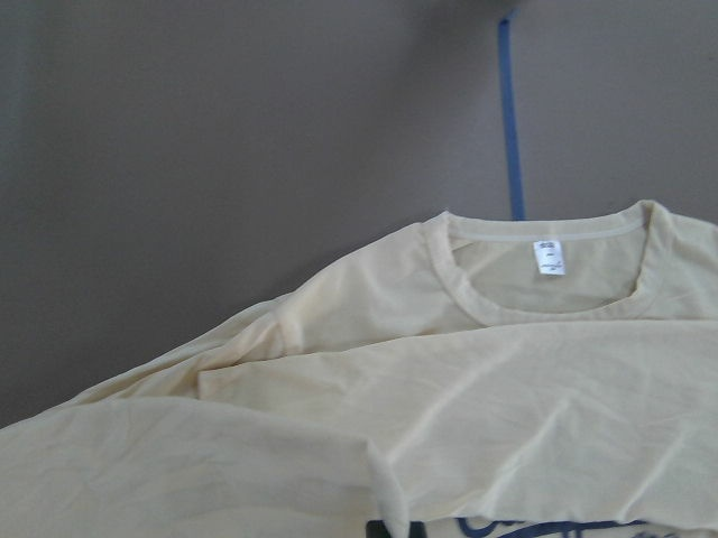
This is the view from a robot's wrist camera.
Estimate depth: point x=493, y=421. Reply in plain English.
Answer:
Roughly 338 mm from the viewpoint.
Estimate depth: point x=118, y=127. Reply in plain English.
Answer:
Roughly 370 mm from the viewpoint.
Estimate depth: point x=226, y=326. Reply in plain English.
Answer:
Roughly 335 mm from the viewpoint.
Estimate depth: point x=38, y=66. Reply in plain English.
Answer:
Roughly 376 mm from the viewpoint.
